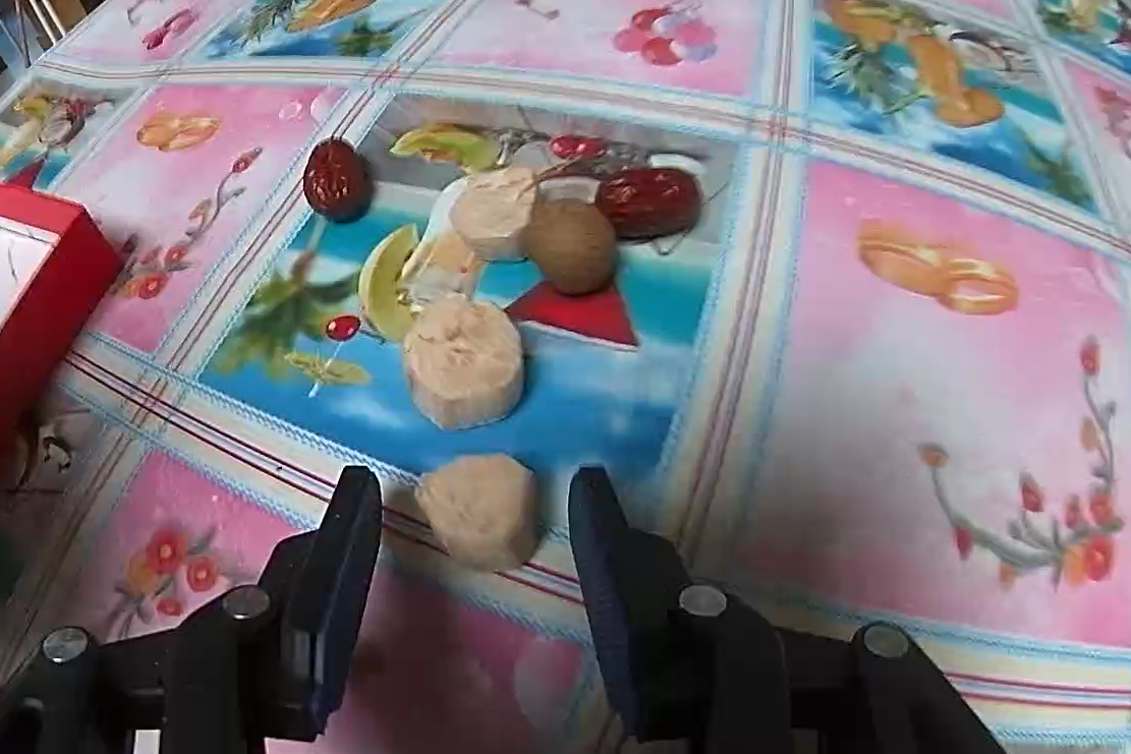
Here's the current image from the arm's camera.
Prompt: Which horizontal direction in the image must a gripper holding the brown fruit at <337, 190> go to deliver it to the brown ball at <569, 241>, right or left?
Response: right

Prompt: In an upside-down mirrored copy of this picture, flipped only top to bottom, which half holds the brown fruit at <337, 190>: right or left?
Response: left

